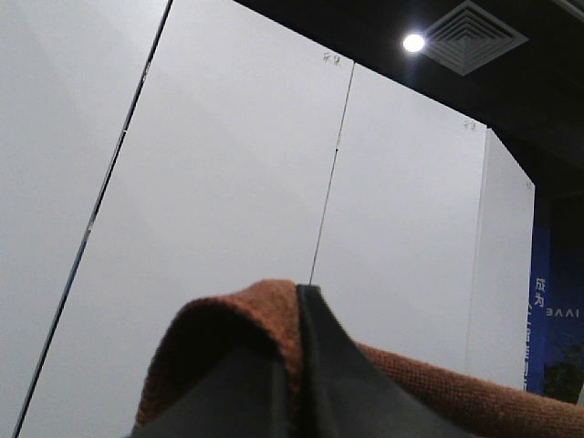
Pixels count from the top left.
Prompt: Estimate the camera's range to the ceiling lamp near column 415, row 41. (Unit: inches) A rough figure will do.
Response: 104 inches

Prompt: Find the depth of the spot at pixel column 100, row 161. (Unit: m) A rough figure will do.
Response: 0.72 metres

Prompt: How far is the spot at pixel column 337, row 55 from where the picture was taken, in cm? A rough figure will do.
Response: 96 centimetres

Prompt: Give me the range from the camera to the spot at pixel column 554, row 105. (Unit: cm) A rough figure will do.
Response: 332 centimetres

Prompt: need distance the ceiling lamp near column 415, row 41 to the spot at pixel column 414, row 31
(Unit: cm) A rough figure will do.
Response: 22 centimetres

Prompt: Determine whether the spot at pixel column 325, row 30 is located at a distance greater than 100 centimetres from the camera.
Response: yes

